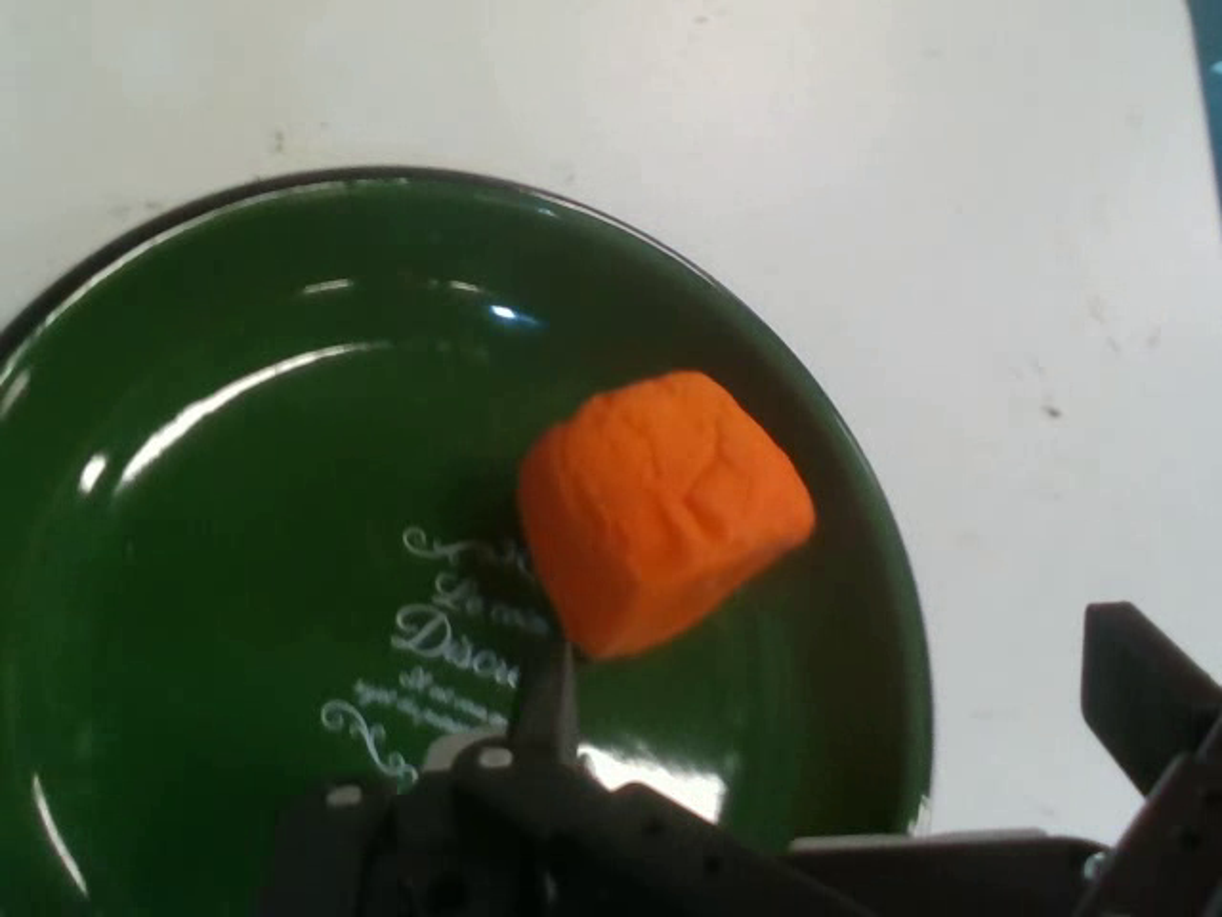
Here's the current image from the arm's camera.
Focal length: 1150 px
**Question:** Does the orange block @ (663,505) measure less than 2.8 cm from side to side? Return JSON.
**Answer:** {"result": false}

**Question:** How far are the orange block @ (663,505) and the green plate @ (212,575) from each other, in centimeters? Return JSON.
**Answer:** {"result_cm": 10.2}

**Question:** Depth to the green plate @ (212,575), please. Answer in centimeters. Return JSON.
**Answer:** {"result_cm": 25.9}

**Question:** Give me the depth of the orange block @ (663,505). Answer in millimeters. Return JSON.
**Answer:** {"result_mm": 257}

